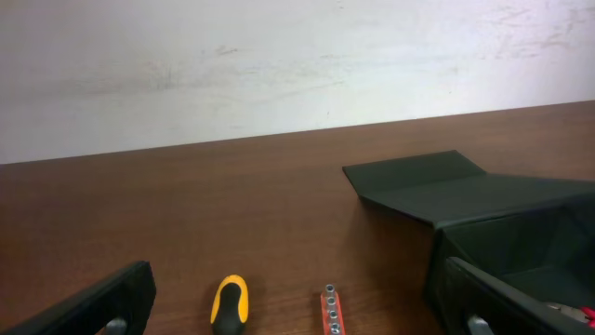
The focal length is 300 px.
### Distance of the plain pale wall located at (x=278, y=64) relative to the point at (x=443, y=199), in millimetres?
378 millimetres.

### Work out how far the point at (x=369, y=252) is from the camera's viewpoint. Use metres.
0.328 metres.

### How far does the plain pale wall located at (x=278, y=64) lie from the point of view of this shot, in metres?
0.557 metres.

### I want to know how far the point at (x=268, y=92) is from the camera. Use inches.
22.8 inches.

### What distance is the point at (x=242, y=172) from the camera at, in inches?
19.5 inches.

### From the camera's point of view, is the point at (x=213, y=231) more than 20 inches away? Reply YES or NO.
NO.

